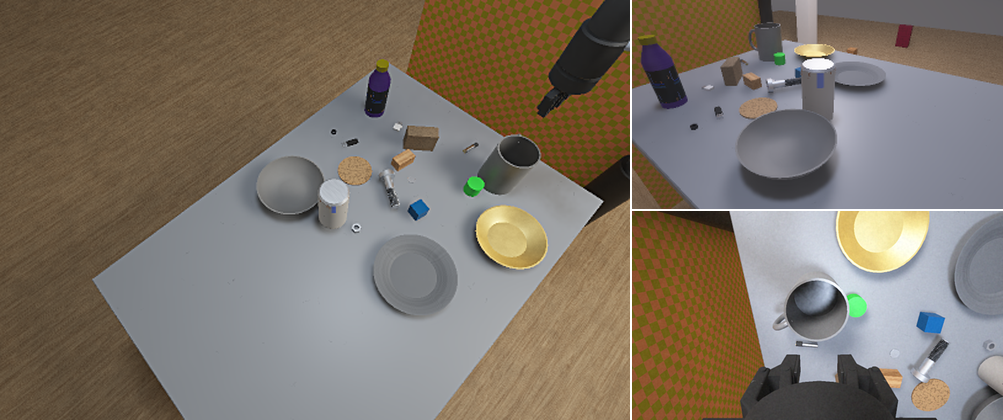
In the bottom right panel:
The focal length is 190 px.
Prompt: What's the range from the camera to the cap at [856, 305], in inches? No need to be exact.
Response: 14 inches

Prompt: Find the depth of the plate at [881, 237]. I need it in inches. No need to be exact.
Response: 14 inches

Prompt: I'm wondering how far the battery at [806, 344] is from the block at [930, 322]. I need it in inches. No need to be exact.
Response: 9 inches

Prompt: Depth-wise, how much farther is the spot at pixel [722, 374] than the battery at [806, 344], in inches? No need to be exact.
Response: 6 inches

